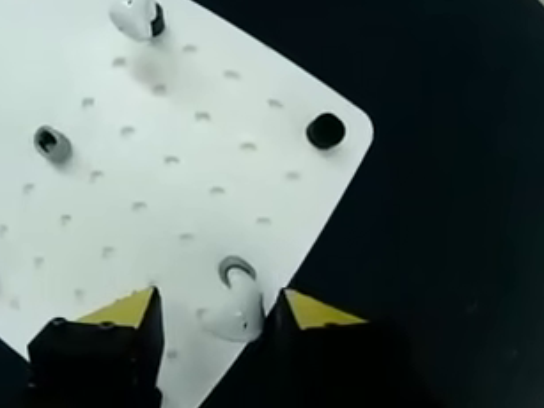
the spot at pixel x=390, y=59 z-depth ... 15.8 cm.
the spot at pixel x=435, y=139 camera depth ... 16.2 cm.
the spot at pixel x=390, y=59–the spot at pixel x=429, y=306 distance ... 11.4 cm.
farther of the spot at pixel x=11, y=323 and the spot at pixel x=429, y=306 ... The spot at pixel x=429, y=306.
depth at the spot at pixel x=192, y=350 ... 13.0 cm.
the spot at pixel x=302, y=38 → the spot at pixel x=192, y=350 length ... 13.4 cm.
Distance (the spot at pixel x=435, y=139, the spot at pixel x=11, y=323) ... 19.8 cm.
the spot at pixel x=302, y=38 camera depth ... 14.9 cm.
